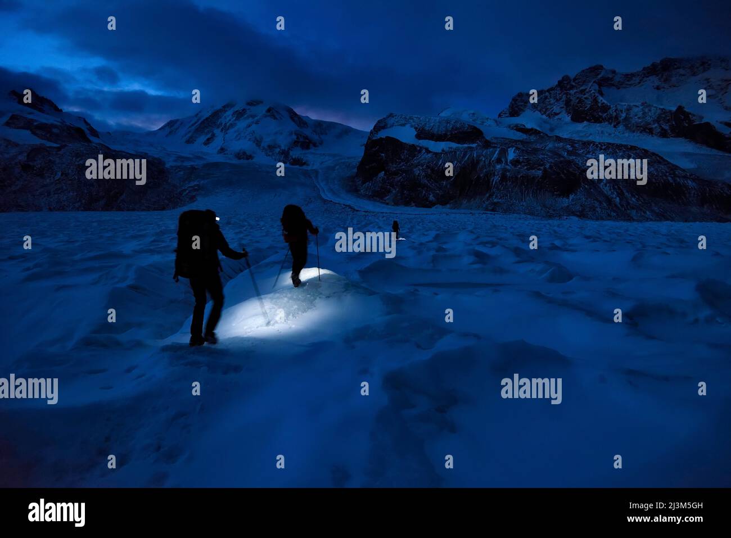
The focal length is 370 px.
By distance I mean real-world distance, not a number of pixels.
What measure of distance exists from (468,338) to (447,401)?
1.09 meters

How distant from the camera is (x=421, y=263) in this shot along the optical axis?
344 inches

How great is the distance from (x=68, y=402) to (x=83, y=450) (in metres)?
0.63

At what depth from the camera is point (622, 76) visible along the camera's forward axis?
2331 inches

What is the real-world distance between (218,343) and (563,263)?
8.17 meters

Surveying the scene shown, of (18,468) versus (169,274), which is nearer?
(18,468)

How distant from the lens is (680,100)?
5197 centimetres

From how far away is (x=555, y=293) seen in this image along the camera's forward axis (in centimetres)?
626

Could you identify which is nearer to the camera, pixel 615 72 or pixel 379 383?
pixel 379 383

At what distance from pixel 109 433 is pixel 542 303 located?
535cm

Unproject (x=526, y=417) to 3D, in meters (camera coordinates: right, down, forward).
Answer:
(1.30, 1.20, 2.97)

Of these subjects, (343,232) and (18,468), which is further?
(343,232)

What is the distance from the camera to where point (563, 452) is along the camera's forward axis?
2.62 meters

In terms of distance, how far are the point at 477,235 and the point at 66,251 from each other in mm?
12652

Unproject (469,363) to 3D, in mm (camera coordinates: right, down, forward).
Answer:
(1013, 922, 3598)

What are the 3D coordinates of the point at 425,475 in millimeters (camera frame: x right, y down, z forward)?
(400, 1367, 2441)

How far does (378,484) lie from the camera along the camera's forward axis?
237cm

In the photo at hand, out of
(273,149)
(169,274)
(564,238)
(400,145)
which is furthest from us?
(273,149)

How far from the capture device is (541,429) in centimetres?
285

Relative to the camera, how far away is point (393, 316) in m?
4.72

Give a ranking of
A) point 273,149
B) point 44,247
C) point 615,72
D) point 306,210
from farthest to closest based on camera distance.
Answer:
point 273,149
point 615,72
point 306,210
point 44,247

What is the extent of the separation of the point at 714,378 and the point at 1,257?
1321 centimetres

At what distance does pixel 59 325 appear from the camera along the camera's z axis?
5141 mm
